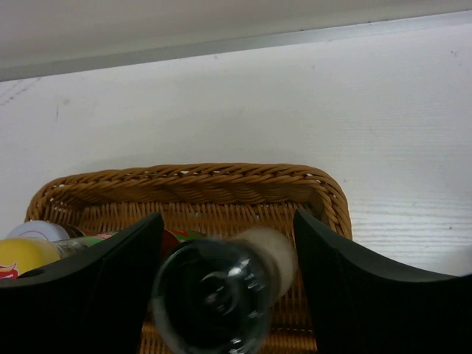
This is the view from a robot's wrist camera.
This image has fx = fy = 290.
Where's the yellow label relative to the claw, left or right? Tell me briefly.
That's left.
